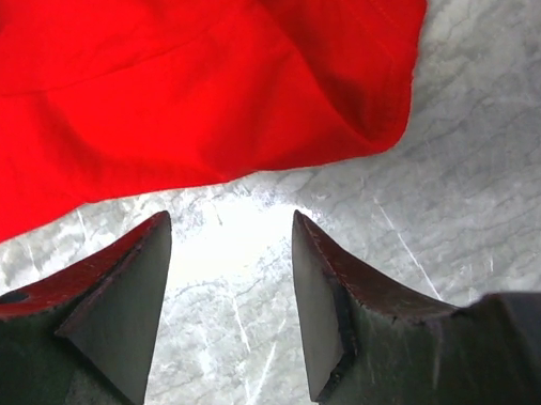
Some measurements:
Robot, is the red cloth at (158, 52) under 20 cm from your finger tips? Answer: yes
